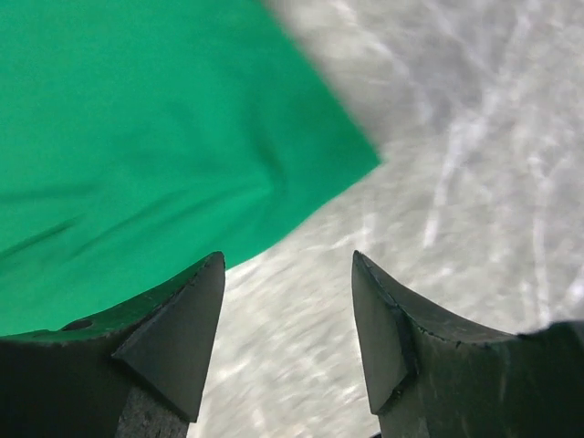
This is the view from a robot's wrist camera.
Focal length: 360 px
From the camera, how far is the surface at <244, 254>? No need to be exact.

~23 cm.

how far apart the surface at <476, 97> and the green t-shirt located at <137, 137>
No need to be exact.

~20 cm.

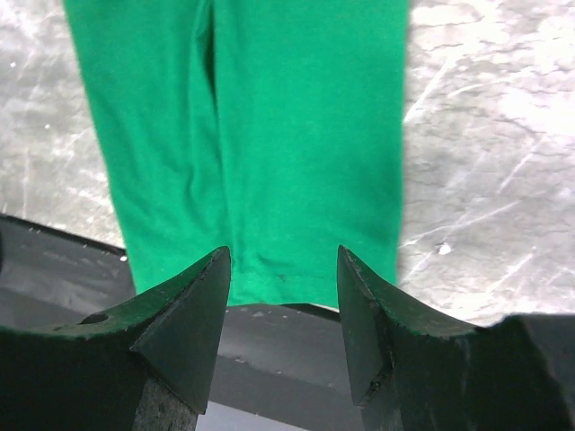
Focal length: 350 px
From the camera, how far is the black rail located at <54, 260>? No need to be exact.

~29 cm.

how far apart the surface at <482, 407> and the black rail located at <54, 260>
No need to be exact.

~33 cm.

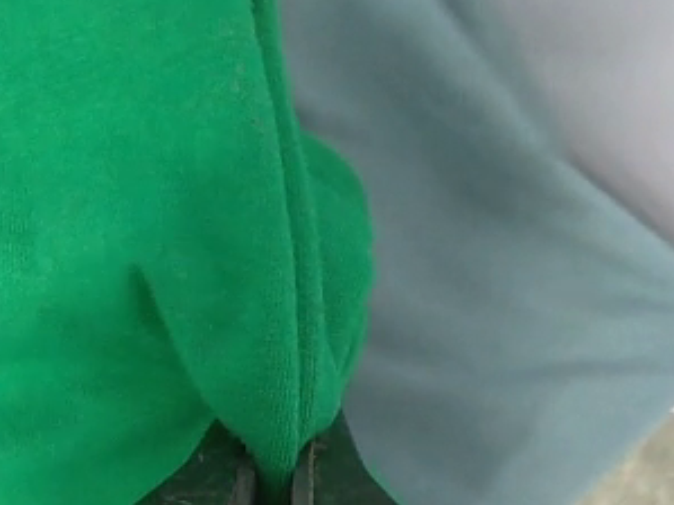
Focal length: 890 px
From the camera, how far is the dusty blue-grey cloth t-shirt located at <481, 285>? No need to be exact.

~24 cm.

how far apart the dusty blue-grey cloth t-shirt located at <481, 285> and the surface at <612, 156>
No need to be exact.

~6 cm.

